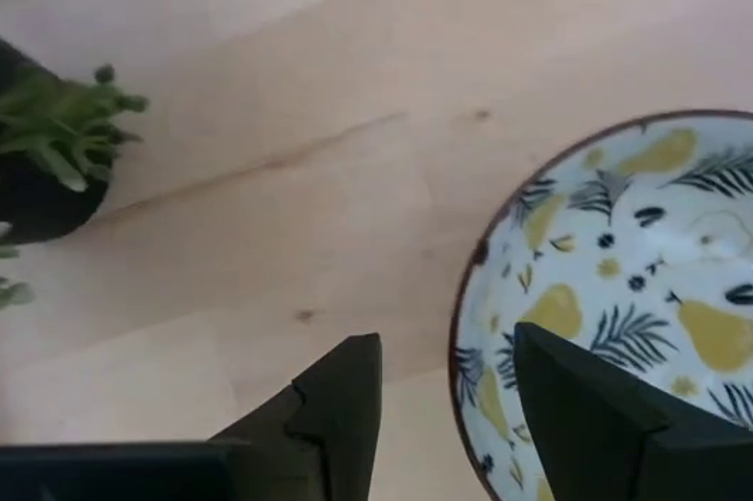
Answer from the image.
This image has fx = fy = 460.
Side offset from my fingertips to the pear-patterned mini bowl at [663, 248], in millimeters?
right: 79
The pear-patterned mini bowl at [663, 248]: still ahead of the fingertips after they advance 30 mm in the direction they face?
yes
